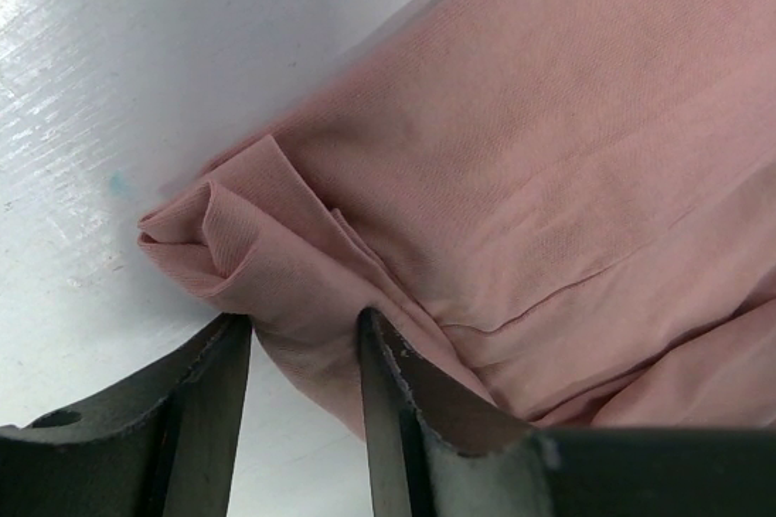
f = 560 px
Is the cloth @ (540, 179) to the gripper's left or to its right?
=> Right for the cloth.
how far forward along the tool axis is the cloth relative to the finger tips
I need it in cm.
=> 2.7 centimetres along the approach axis.
